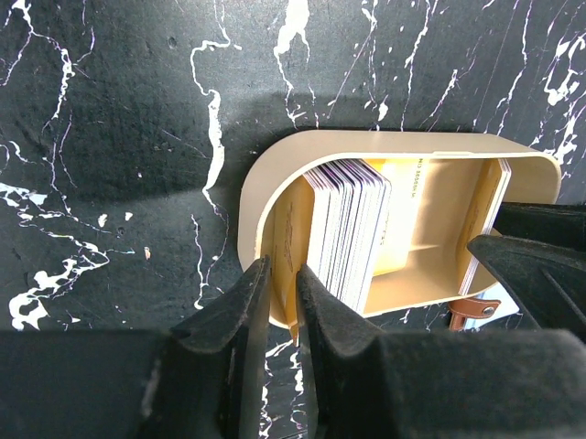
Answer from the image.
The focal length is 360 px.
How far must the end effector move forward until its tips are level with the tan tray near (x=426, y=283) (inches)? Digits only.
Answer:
1.5
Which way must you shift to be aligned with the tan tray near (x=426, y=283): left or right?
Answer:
right
